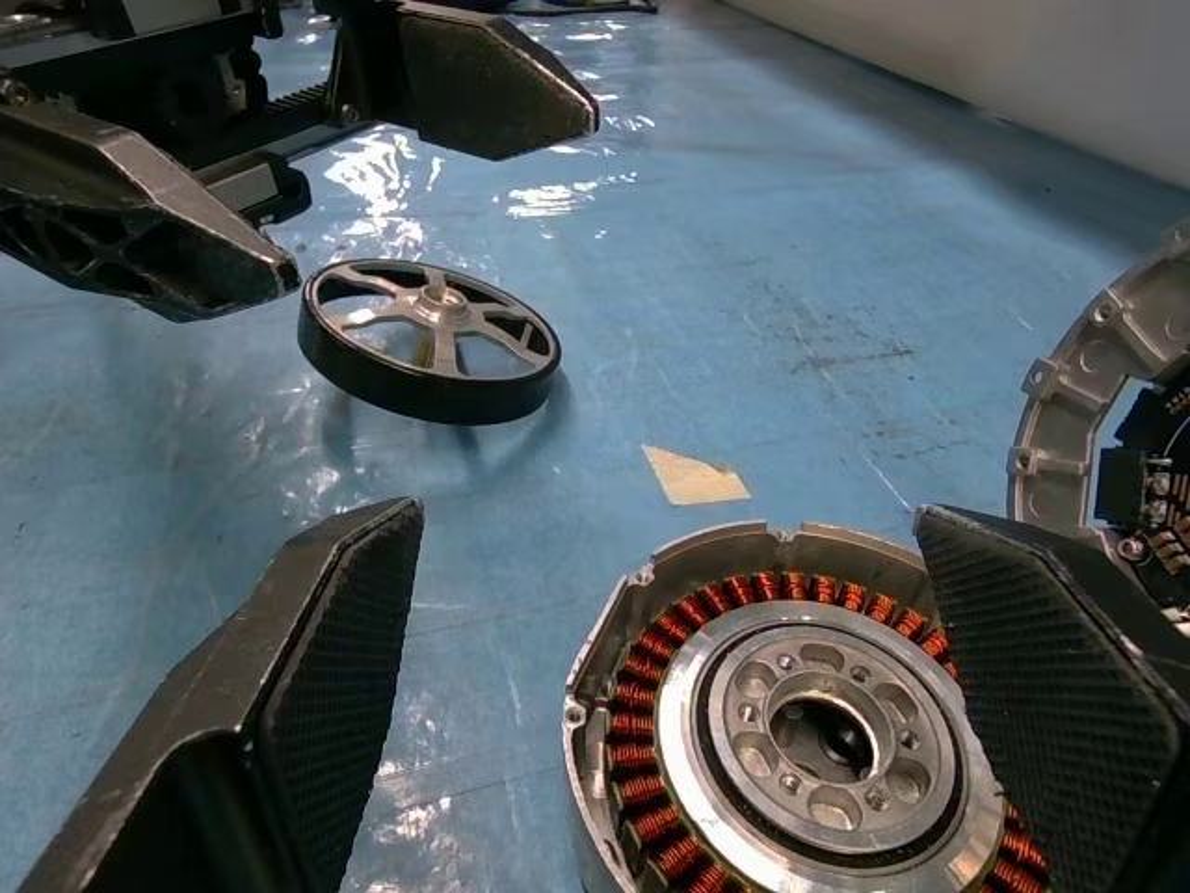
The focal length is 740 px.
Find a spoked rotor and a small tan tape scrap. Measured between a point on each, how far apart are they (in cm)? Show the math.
Spoked rotor: at (432, 339), depth ≈ 22.7 cm
Small tan tape scrap: at (692, 475), depth ≈ 22.6 cm
Offset across the image ≈ 9.1 cm
Depth offset = 22.7 - 22.6 = 0.1 cm
Straight-line distance = √(offset across the image² + depth offset²) = √(9.1² + 0.1²) = 9.1 cm
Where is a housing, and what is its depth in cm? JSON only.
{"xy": [800, 728], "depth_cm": 14.1}
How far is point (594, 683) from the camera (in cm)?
13.8
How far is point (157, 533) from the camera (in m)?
0.20
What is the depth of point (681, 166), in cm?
44.7
